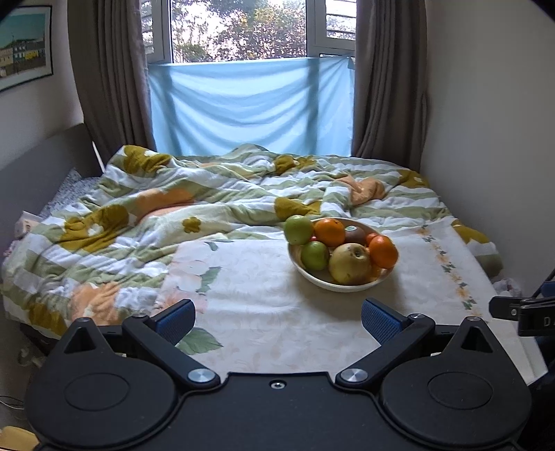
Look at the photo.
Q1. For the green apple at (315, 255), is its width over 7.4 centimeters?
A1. no

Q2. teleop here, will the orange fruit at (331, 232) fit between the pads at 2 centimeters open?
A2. no

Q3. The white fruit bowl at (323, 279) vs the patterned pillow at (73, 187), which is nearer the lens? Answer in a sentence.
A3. In this photo, of the white fruit bowl at (323, 279) and the patterned pillow at (73, 187), the one closer to the camera is the white fruit bowl.

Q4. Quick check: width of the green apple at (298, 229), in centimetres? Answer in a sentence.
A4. To fit around the green apple at (298, 229), the fingers should spread 4.9 centimeters.

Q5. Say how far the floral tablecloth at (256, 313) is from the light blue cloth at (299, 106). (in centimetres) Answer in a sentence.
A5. A string stretched from the floral tablecloth at (256, 313) to the light blue cloth at (299, 106) would measure 140.2 centimeters.

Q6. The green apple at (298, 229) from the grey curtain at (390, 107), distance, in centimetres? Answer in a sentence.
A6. As the crow flies, the green apple at (298, 229) to the grey curtain at (390, 107) is 128.3 centimeters.

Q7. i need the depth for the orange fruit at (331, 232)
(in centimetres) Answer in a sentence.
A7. In this image, the depth of the orange fruit at (331, 232) is roughly 43.1 centimeters.

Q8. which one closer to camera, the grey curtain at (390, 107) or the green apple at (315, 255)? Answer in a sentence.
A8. From the camera's viewpoint, the closer of the grey curtain at (390, 107) and the green apple at (315, 255) is the green apple.

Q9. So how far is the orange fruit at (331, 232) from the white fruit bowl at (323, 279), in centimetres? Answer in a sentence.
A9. Measured point to point, the orange fruit at (331, 232) and the white fruit bowl at (323, 279) are 8.0 centimeters apart.

